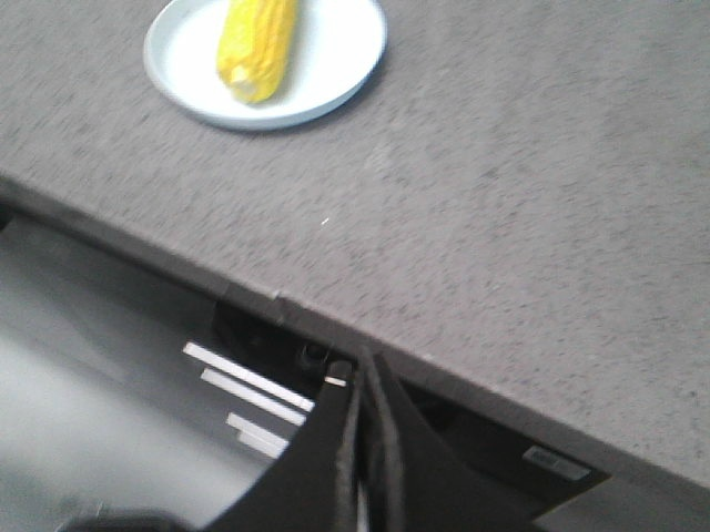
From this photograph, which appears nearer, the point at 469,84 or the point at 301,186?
the point at 301,186

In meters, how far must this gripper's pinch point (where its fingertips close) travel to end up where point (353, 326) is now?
0.203

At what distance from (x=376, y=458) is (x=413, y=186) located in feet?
0.998

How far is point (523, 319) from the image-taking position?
12.59 inches

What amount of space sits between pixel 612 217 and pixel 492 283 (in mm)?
99

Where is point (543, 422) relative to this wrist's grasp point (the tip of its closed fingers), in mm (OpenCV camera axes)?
(102, 61, 184)

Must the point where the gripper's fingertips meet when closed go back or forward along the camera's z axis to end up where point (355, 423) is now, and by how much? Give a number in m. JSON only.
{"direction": "back", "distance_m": 0.028}

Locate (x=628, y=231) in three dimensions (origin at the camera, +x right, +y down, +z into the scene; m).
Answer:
(0.178, -0.014, 0.355)

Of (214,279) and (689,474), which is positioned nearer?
(689,474)

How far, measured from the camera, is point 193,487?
102.7 cm

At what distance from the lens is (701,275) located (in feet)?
1.103

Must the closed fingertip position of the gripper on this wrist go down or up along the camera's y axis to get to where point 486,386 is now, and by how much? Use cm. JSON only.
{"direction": "down", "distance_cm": 4.1}

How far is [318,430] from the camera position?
8.5cm

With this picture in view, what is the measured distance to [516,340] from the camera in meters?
0.313

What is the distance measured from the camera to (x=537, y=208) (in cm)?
36.4

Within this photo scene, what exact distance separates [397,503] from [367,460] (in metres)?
0.030

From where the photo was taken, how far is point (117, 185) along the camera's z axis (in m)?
0.373

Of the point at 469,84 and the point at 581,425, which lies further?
the point at 469,84

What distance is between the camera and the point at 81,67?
0.441 meters

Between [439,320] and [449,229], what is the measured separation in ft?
0.218

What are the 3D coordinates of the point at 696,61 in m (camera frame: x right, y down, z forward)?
(0.280, -0.156, 0.447)

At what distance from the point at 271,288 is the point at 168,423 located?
0.881m

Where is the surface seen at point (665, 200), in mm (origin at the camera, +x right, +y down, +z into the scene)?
(210, -36, 368)

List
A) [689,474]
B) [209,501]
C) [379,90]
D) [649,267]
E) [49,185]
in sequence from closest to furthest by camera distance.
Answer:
[689,474], [649,267], [49,185], [379,90], [209,501]

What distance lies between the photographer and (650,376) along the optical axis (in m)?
0.301

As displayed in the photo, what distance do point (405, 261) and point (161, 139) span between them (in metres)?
0.201

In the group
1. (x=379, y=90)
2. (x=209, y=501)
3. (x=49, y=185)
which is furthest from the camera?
(x=209, y=501)
